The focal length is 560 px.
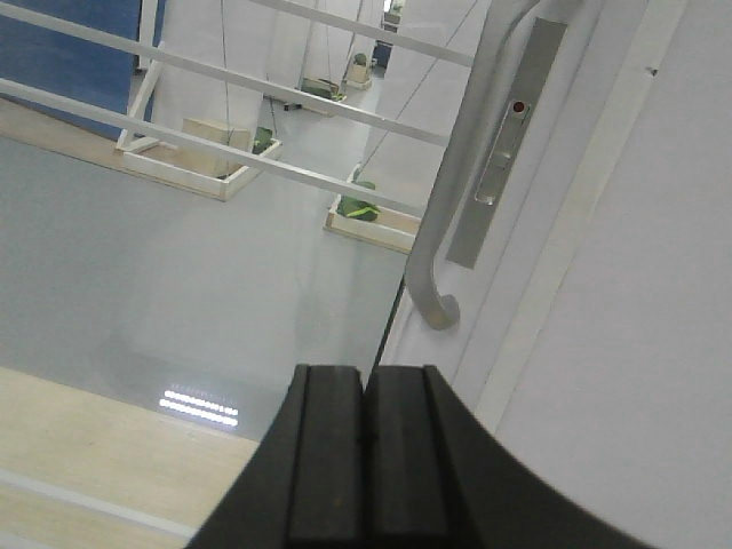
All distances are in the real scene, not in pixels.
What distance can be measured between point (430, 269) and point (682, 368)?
272 millimetres

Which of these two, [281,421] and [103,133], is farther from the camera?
[103,133]

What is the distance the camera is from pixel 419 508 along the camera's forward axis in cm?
7.6

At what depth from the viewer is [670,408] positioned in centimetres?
55.8

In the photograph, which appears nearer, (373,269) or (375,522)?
(375,522)

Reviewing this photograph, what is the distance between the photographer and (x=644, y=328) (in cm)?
53.1

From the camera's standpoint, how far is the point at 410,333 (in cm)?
54.3

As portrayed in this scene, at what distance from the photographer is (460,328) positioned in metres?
0.536

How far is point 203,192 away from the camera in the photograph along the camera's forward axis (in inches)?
20.75

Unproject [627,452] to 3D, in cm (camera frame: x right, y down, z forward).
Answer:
(27.4, 20.4, 57.9)

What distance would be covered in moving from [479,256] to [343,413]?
42.8 cm

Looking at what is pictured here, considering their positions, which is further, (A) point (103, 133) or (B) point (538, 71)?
(A) point (103, 133)

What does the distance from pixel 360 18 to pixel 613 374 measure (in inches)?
15.91

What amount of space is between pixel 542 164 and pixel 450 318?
0.156 metres

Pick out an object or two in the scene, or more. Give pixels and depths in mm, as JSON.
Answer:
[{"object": "lock plate", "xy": [503, 150], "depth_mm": 469}, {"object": "curved grey handle", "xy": [426, 257], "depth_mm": 480}]

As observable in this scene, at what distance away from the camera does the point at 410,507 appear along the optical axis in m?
0.076

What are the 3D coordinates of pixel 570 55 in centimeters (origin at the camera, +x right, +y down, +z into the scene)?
(16.7, -15.7, 45.1)

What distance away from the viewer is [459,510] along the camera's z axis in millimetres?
73
